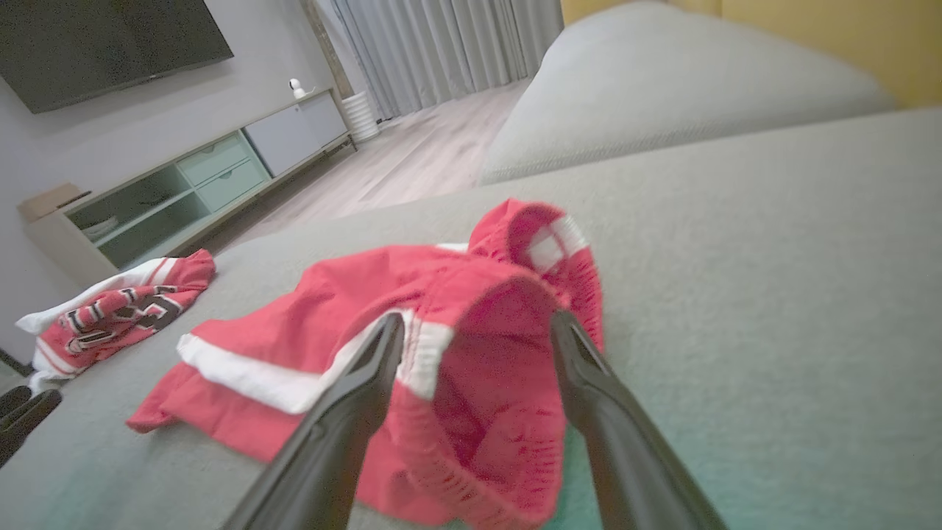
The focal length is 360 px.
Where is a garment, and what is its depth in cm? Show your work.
Location: (126, 308)
Edge pixels: (102, 280), (131, 343)
Size in the image = √((131 - 102)² + (343 - 280)²) = 69 px
Real size ≈ 7.4 cm
Distance from the camera = focal length × real size / size in the image = 360 × 7.4 / 69 = 38.6 cm
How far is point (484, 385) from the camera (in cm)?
15.1
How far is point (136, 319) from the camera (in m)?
0.380
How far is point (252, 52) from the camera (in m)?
2.487
